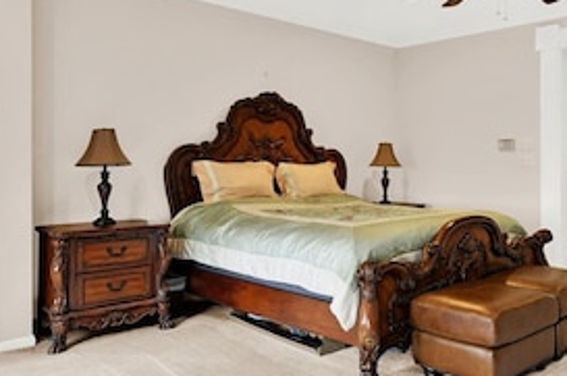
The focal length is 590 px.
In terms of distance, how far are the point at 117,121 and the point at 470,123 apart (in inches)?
137

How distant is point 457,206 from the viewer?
20.3 ft

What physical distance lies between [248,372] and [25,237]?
1.72 metres

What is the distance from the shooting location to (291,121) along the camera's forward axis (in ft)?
19.0

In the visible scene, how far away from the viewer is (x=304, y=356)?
363 centimetres

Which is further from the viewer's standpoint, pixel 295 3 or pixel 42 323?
pixel 295 3

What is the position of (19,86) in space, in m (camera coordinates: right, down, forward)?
(-1.63, -0.65, 3.91)

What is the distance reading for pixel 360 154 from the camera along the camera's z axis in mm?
6460

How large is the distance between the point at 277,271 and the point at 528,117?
3199 millimetres

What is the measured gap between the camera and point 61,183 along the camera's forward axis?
4.46m

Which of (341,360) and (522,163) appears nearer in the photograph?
(341,360)

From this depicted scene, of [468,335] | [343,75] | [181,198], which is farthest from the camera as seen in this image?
[343,75]

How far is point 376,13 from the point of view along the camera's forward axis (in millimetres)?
5608

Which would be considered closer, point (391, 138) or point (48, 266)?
point (48, 266)

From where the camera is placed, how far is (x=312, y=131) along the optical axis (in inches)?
236

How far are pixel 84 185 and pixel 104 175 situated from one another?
0.34 meters

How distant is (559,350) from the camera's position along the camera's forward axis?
3.28 meters

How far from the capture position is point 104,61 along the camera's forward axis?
4.62 m

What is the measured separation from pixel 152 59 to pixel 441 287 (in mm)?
2943

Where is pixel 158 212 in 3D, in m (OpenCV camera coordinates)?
(-0.99, 0.20, 4.99)

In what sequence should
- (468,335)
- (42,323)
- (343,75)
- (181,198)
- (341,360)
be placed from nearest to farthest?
(468,335)
(341,360)
(42,323)
(181,198)
(343,75)

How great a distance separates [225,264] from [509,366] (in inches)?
80.4

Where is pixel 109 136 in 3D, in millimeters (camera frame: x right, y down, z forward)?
(-1177, -366, 4228)
